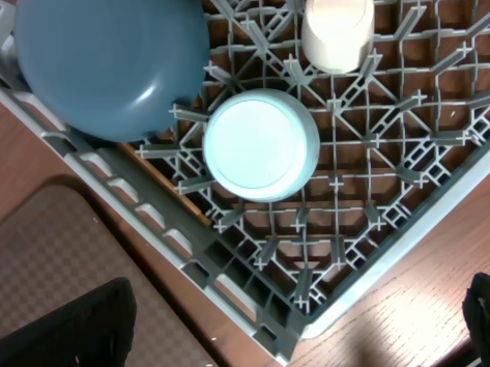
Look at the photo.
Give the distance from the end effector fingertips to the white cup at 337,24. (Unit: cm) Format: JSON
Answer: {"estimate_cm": 25}
